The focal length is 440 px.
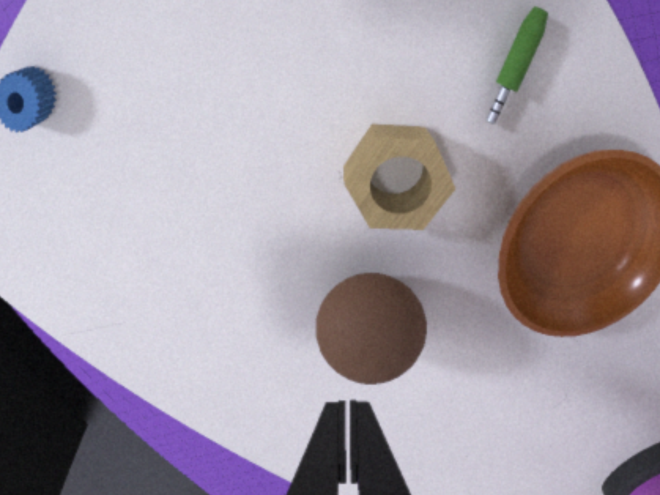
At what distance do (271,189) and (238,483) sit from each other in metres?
0.219

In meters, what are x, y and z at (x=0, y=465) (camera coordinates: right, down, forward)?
(-1.214, 0.751, 1.165)

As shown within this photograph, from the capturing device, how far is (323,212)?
16.7 centimetres

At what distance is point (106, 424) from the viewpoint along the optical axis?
1666 millimetres

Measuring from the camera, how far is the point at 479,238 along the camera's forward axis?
0.171 metres

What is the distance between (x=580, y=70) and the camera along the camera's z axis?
134mm

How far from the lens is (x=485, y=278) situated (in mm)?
181

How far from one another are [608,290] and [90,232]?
22.7 centimetres

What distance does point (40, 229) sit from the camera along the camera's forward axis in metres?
0.169

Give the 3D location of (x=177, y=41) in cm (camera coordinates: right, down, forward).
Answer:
(-5.1, -7.0, 13.4)

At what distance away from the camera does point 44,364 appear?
58.39 inches

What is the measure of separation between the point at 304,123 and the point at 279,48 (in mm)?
28

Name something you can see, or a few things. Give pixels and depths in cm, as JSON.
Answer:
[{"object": "ball", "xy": [370, 328], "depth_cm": 14.7}, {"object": "nut", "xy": [407, 202], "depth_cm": 15.4}, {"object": "plug", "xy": [519, 59], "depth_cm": 12.8}, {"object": "gear", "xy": [33, 95], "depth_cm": 12.8}, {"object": "bowl", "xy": [589, 243], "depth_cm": 16.6}]

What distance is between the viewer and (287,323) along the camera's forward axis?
7.67 inches

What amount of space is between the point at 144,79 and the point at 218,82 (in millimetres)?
27
